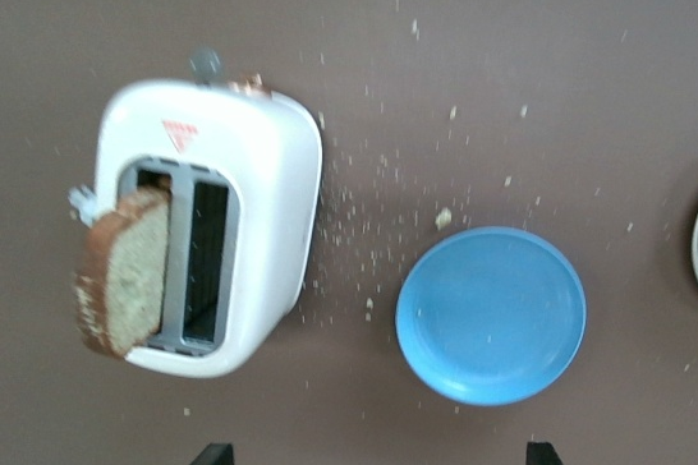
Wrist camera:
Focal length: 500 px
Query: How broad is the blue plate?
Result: 0.197 meters.
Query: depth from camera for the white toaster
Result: 0.338 meters.
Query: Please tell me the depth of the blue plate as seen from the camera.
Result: 0.538 meters.
